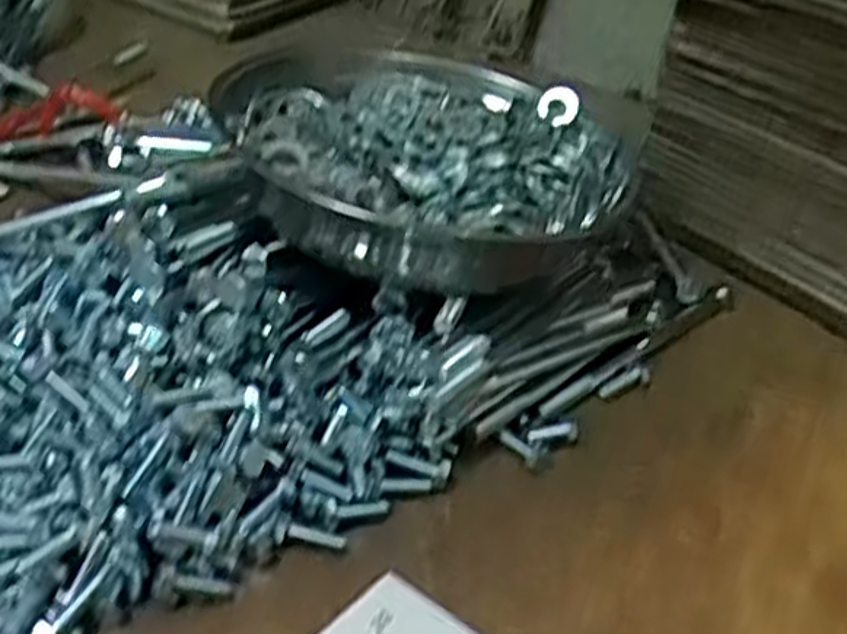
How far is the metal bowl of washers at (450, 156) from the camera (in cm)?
53.7
